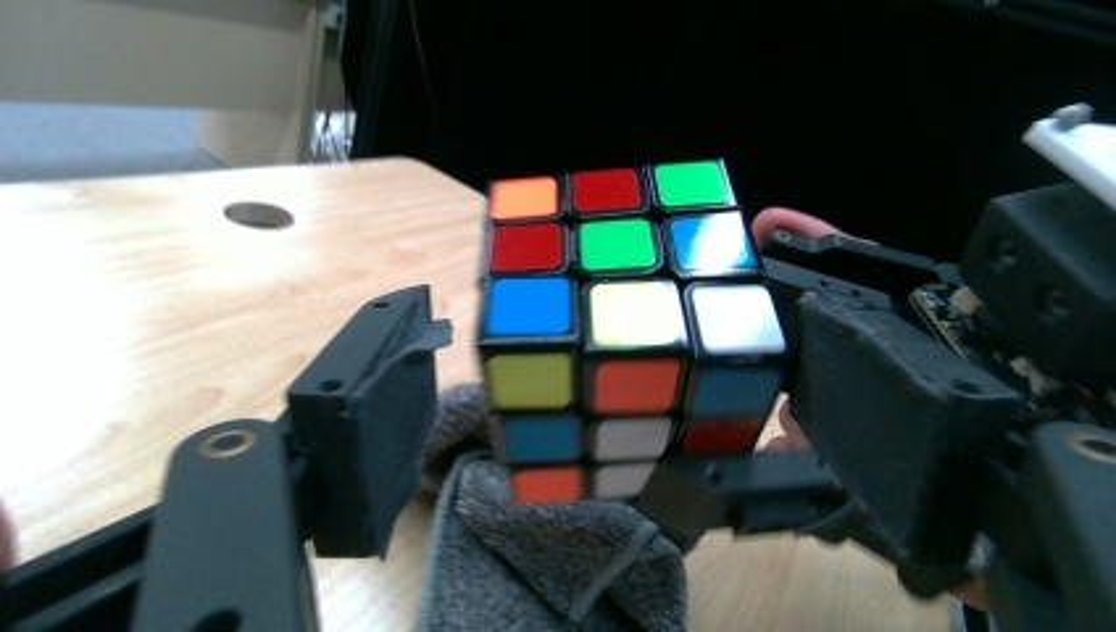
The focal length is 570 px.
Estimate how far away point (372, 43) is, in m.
1.411
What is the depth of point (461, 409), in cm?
22.3
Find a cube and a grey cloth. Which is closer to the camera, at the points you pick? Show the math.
Cube: pixel (619, 317), depth ≈ 11.1 cm
Grey cloth: pixel (554, 554), depth ≈ 20.3 cm
Depths: 11.1 < 20.3
Closer to the camera: cube
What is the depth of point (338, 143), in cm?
188.7
